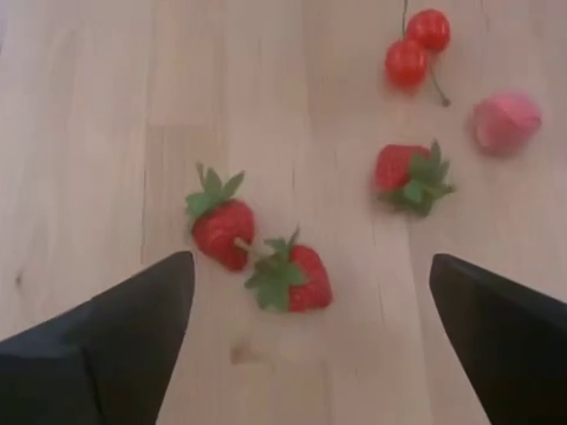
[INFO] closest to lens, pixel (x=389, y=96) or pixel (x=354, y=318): Pixel (x=354, y=318)
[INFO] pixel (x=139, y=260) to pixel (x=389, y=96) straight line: 6.7in
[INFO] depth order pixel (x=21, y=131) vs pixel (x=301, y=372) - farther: Pixel (x=21, y=131)
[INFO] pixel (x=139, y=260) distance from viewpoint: 8.1in
